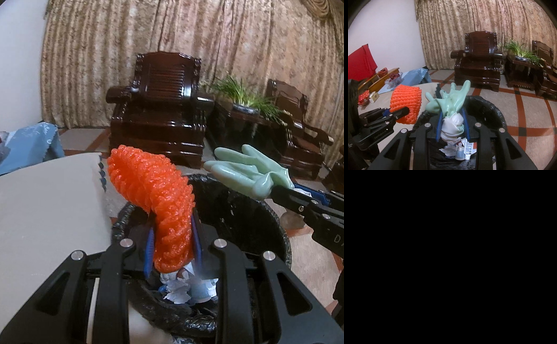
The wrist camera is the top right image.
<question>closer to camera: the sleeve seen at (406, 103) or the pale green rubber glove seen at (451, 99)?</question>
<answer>pale green rubber glove</answer>
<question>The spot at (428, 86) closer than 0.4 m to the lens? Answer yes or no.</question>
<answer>no</answer>
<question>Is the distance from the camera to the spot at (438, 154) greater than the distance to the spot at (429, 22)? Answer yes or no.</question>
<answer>no</answer>
